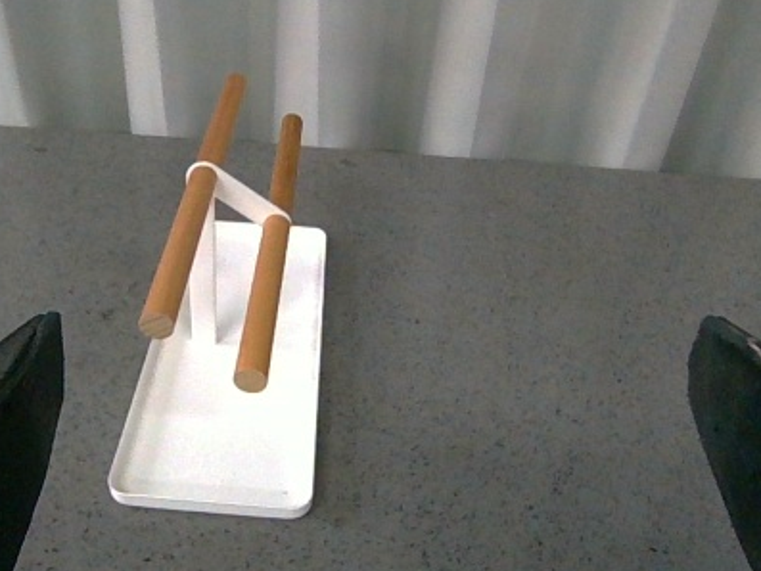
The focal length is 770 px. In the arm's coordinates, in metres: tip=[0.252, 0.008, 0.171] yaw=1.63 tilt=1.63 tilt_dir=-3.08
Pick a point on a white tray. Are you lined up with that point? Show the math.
White tray: at (206, 447)
Going straight down, the gripper lands: below the image
Gap right in the image: about -0.053 m
Gap up in the image: about 0.231 m
Image right, in the arm's axes = (cos(yaw), sin(yaw)) = (cos(1.63), sin(1.63)) = (-0.059, 0.998)
Image up, in the arm's axes = (-sin(yaw), cos(yaw)) = (-0.998, -0.059)
Move = gap right * image right + gap up * image up = -0.053 * (-0.059, 0.998) + 0.231 * (-0.998, -0.059) = (-0.227, -0.067) m
New position = tip + move = (0.252, 0.008) + (-0.227, -0.067) = (0.025, -0.059) m
Distance to move = sqrt((-0.227)^2 + (-0.067)^2) = 0.237 m
Lined up (within 0.02 m)? 0.237 >= 0.02, so no
